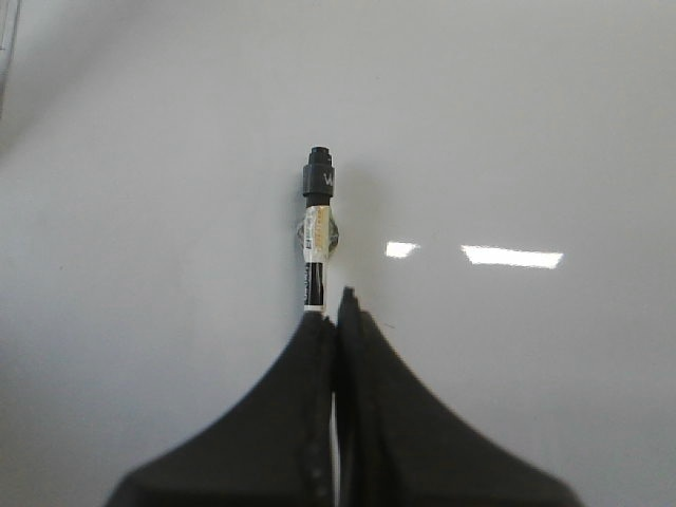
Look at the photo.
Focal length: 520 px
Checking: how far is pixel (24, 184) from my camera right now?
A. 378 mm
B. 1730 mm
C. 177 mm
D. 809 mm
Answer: A
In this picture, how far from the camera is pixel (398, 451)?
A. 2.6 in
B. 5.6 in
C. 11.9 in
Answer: A
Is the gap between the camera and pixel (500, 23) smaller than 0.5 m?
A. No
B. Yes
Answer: B
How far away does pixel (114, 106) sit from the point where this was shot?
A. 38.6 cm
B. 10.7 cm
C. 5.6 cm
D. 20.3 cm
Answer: A
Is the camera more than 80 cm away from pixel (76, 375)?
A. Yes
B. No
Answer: B
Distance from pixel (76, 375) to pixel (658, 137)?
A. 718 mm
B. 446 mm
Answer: B
